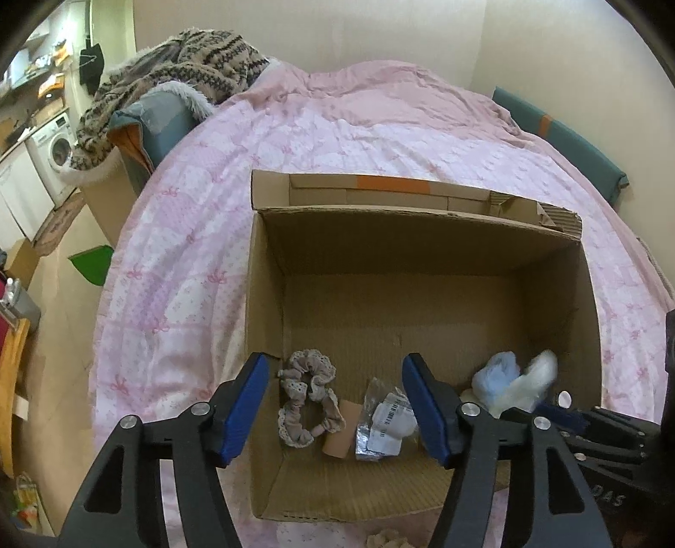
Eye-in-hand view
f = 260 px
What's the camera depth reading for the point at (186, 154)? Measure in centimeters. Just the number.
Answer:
35.3
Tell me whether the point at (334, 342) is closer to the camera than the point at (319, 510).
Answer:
No
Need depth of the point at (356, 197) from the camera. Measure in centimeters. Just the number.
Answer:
32.4
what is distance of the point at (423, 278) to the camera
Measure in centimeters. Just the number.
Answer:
25.2
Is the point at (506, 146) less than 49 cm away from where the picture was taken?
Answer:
No
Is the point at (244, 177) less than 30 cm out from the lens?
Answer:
No
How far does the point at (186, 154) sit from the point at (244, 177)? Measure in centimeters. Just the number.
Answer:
11.3
